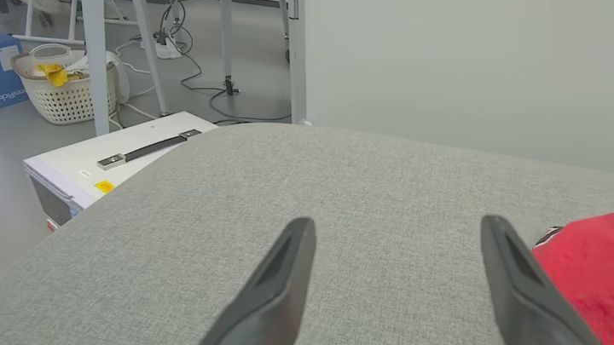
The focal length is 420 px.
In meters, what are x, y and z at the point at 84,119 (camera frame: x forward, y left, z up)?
(1.241, 0.590, 0.140)

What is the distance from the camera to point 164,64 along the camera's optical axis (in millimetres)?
1693

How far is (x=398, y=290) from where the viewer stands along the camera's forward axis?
248 millimetres

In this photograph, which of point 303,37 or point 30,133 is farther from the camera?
point 30,133

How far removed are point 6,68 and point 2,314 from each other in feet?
4.226

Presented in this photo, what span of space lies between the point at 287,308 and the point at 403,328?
6.41 inches

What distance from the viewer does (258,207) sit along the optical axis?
0.332m

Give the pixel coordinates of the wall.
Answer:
[603, 37]

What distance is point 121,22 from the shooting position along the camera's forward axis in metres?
2.128

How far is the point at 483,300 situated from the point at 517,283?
0.181 m

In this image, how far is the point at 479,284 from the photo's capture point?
24.7cm

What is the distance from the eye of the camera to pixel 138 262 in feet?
0.947

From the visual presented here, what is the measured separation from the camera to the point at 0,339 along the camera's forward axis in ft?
0.795

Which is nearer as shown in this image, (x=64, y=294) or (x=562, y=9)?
(x=64, y=294)

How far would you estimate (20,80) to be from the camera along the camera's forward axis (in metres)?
1.344

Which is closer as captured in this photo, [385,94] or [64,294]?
[64,294]

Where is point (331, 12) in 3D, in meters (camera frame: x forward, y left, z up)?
(0.648, -0.039, 0.242)

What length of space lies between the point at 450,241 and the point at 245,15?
2.446 metres
